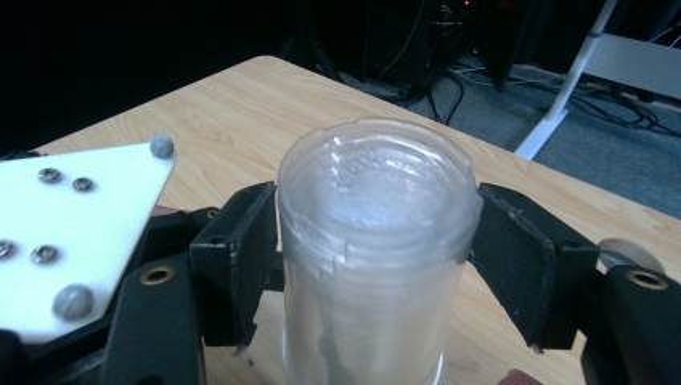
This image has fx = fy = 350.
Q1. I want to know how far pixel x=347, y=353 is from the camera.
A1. Approximately 8.8 cm.

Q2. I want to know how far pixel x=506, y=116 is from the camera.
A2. Approximately 159.3 cm.

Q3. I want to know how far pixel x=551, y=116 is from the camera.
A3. Approximately 148.3 cm.

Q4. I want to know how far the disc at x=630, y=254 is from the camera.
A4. Approximately 31.4 cm.

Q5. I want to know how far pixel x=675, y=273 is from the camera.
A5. Approximately 28.7 cm.

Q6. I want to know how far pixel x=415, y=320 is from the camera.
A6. Approximately 9.4 cm.

